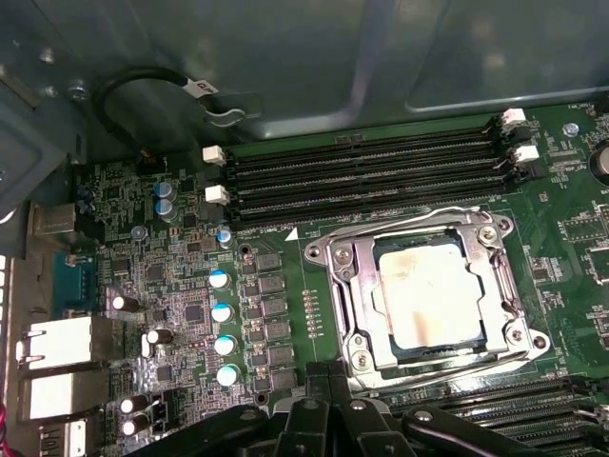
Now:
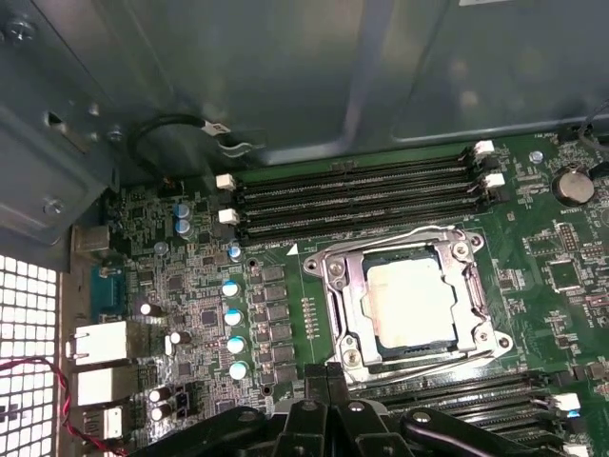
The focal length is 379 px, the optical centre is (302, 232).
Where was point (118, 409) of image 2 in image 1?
[82, 422]
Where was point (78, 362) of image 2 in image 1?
[32, 366]
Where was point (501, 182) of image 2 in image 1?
[535, 155]
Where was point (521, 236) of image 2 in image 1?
[556, 219]
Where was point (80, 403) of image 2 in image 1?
[32, 416]
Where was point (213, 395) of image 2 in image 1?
[198, 405]
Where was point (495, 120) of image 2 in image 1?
[523, 88]
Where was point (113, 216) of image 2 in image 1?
[84, 196]
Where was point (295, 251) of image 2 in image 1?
[295, 236]
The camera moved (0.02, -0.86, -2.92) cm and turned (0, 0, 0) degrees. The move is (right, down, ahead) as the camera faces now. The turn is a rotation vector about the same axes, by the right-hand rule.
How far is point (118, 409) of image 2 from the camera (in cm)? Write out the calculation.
In image 1: (82, 422)
Lens distortion: small
Corrected for the turn = (82, 422) rotated by (0, 0, 0) degrees = (82, 422)
Shift in x = 82 - 118 = -36 px
Pixels from centre = 82 - 302 = -220 px
Depth = (focal length × move right - pixels from centre × move ahead) / shift = (379 × 0.02 - (-220) × (-2.92)) / (-36) = (7.58 - 642.4) / (-36) = -634.82 / (-36) = 17.6 cm
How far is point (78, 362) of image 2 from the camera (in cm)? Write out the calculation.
In image 1: (32, 366)
Lens distortion: small
Corrected for the turn = (32, 366) rotated by (0, 0, 0) degrees = (32, 366)
Shift in x = 32 - 78 = -46 px
Pixels from centre = 32 - 302 = -270 px
Depth = (focal length × move right - pixels from centre × move ahead) / shift = (379 × 0.02 - (-270) × (-2.92)) / (-46) = (7.58 - 788.4) / (-46) = -780.82 / (-46) = 17.0 cm
